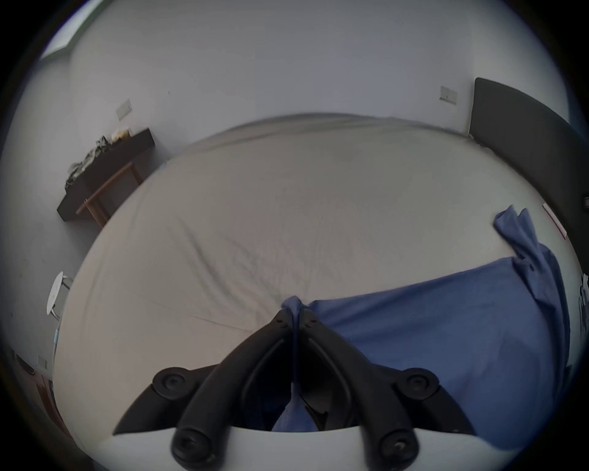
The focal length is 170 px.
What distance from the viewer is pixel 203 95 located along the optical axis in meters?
0.689

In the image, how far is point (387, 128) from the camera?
0.583 meters

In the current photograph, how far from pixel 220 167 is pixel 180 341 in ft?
1.469

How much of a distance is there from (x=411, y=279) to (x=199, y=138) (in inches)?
48.50

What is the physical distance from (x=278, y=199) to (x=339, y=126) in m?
0.536

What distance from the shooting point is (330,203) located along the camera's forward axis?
267 mm

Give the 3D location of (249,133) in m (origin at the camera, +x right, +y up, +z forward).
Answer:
(-0.206, 0.464, 0.684)

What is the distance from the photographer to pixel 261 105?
77.9cm

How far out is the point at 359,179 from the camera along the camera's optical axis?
1.009 feet

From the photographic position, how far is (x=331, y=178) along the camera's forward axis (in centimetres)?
32.1

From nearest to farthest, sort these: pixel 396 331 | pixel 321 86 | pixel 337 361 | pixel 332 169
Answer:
pixel 337 361, pixel 396 331, pixel 332 169, pixel 321 86

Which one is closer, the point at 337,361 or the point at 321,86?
the point at 337,361

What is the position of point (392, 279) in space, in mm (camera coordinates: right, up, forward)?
(107, -47, 168)

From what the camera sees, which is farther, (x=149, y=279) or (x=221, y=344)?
(x=149, y=279)

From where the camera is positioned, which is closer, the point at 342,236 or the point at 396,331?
the point at 396,331

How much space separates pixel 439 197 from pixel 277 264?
318mm

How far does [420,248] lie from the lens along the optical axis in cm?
18.8

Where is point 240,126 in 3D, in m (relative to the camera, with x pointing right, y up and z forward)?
(-0.318, 0.639, 0.857)

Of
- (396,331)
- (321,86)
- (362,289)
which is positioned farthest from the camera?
(321,86)

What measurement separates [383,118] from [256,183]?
893 mm

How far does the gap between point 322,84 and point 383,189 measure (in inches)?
32.99

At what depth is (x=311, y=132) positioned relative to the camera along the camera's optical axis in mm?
568

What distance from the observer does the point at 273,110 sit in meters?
0.805
